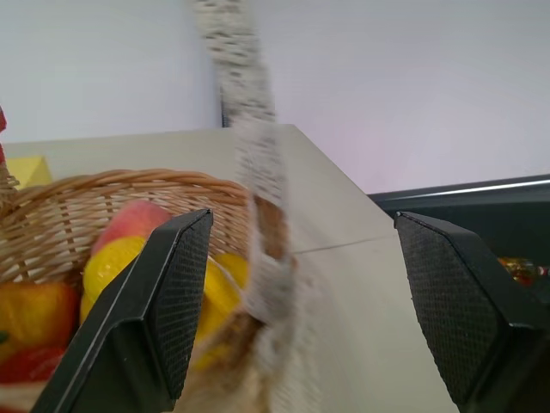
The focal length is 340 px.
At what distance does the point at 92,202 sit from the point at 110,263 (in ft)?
0.275

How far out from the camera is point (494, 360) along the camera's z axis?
60 millimetres

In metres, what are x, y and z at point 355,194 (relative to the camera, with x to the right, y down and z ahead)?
(0.116, -0.015, 0.475)

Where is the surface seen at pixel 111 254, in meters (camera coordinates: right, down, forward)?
(-0.095, 0.029, 0.204)

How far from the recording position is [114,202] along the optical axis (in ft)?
0.881

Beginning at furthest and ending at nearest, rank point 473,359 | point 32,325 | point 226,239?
point 226,239
point 32,325
point 473,359

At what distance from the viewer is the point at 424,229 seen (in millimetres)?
86

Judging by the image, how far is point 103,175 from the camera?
0.857 ft

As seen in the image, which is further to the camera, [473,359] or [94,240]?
[94,240]

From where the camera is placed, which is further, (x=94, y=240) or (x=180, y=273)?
(x=94, y=240)

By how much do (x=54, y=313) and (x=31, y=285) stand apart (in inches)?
1.06

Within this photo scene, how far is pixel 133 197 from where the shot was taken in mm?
272

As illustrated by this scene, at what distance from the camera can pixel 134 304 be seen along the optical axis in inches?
2.35

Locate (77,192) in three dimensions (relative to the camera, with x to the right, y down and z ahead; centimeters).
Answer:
(-14.4, -1.0, 25.3)

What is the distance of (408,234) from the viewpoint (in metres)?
0.097

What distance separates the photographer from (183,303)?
0.246 ft

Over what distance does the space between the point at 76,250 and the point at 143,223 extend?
6.9 cm

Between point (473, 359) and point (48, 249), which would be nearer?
point (473, 359)

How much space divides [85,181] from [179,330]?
0.221m

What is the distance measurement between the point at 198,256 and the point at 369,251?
0.298 meters

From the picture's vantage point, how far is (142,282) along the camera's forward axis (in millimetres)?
64

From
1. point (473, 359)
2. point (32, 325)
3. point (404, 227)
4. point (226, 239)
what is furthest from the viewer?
point (226, 239)

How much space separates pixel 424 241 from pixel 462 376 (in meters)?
0.031
